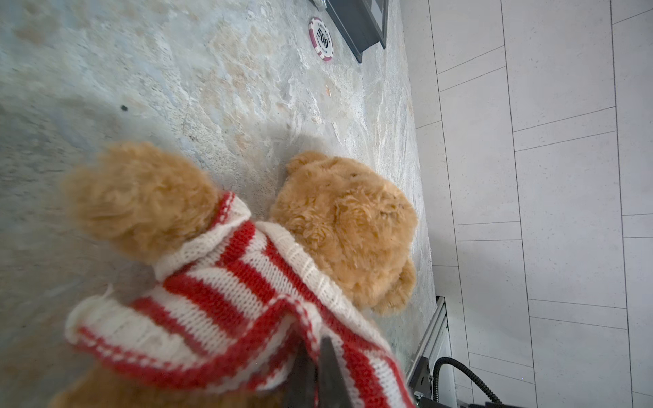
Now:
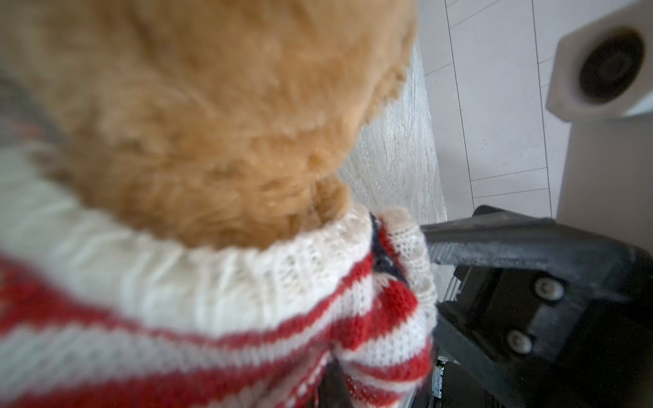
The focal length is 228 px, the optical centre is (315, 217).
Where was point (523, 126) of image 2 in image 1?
[500, 182]
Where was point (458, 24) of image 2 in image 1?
[446, 90]
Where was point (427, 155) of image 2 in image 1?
[414, 201]
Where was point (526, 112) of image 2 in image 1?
[502, 171]
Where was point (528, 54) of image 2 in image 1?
[504, 123]
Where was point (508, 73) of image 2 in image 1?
[488, 136]
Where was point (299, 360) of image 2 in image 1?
moved
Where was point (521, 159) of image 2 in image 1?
[498, 211]
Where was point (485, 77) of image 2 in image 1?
[468, 137]
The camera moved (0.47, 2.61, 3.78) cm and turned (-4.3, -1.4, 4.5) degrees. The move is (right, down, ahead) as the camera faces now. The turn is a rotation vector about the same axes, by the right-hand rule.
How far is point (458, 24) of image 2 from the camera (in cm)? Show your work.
Same point in image 1: (446, 90)
Lens distortion: small, but non-square pixels can throw off triangulation
Depth by eye ≈ 45.8 cm
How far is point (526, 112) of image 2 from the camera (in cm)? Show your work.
Same point in image 1: (502, 171)
Lens distortion: small, but non-square pixels can throw off triangulation
Depth by eye ≈ 43.2 cm
